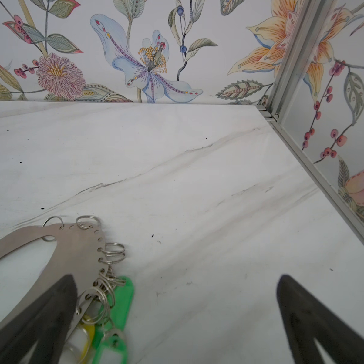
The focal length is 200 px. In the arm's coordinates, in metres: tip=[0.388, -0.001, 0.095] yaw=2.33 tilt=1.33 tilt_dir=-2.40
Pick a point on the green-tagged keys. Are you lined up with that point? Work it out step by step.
Green-tagged keys: pixel (122, 296)
Going straight down, the gripper lands at: (166, 340)
Error right in the image ~ -0.036 m
Error up in the image ~ 0.026 m
Image right, in the arm's axes = (cos(yaw), sin(yaw)) = (cos(2.33), sin(2.33)) = (-0.688, 0.725)
Image up, in the arm's axes = (-sin(yaw), cos(yaw)) = (-0.725, -0.688)
Move = error right * image right + error up * image up = -0.036 * (-0.688, 0.725) + 0.026 * (-0.725, -0.688) = (0.006, -0.044) m
Goal = tip + move = (0.388, -0.001) + (0.006, -0.044) = (0.394, -0.045) m
Length of the move = sqrt(0.006**2 + (-0.044)**2) = 0.044 m
Lined up (within 0.02 m)? 0.044 >= 0.02, so no
